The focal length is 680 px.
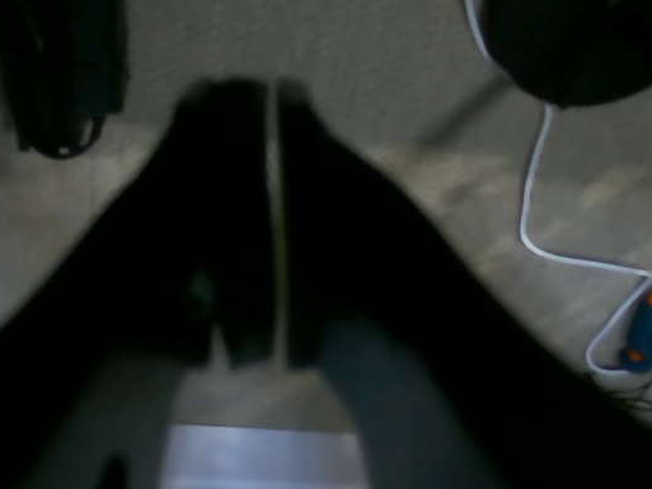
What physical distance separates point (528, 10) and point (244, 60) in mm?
261

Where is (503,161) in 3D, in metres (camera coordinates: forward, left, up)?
(0.763, -0.193, 0.093)

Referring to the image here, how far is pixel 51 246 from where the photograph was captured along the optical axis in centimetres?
78.8

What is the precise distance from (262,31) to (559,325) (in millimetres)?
608

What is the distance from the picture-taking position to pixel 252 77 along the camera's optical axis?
651 mm

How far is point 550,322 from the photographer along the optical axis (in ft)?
3.201

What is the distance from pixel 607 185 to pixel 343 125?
32.8 centimetres

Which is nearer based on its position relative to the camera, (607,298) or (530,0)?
(530,0)

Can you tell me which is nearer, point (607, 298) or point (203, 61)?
point (203, 61)

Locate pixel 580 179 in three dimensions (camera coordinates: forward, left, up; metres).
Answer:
(0.798, -0.287, 0.076)

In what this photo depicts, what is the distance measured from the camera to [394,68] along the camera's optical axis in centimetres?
66.2

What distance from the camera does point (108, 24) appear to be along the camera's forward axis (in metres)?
0.564

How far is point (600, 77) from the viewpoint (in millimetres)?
664

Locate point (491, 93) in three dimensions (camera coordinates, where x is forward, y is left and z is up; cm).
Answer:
(69.8, -16.6, 15.5)

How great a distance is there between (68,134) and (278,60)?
8.57 inches

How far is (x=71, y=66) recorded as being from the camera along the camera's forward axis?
0.584 m

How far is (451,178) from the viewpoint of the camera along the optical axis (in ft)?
2.536

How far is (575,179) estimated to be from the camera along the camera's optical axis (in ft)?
2.616

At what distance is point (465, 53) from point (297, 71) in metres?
0.163

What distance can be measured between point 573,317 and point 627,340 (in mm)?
95

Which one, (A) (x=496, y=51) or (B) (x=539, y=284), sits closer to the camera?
(A) (x=496, y=51)
